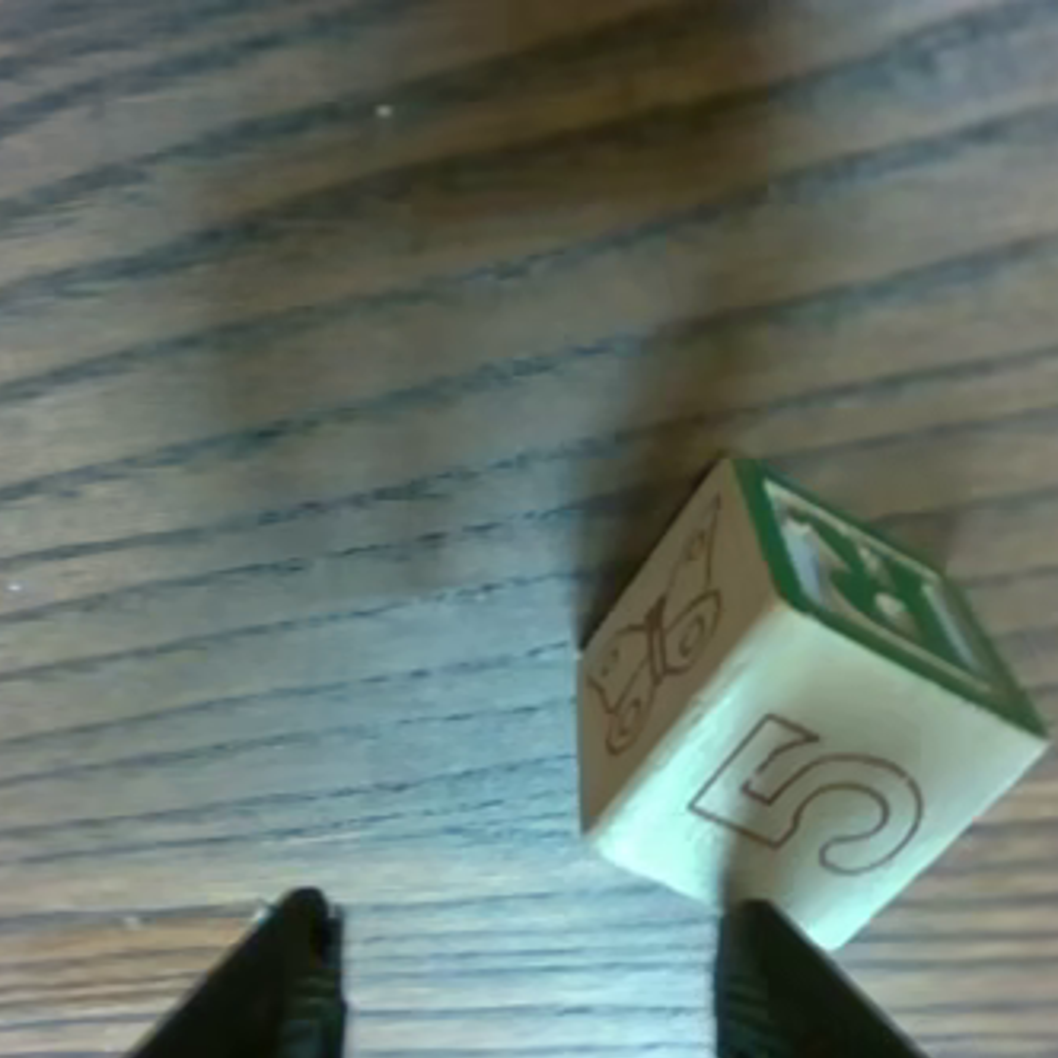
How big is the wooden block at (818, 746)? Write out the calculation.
True size ≈ 4.0 cm
Opposite edges: (616, 603), (952, 841)
Size in pixels = √((952 - 616)² + (841 - 603)²) = 412 px
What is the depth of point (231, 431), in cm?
10.5
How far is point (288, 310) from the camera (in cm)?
9.9
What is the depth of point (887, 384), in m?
0.10
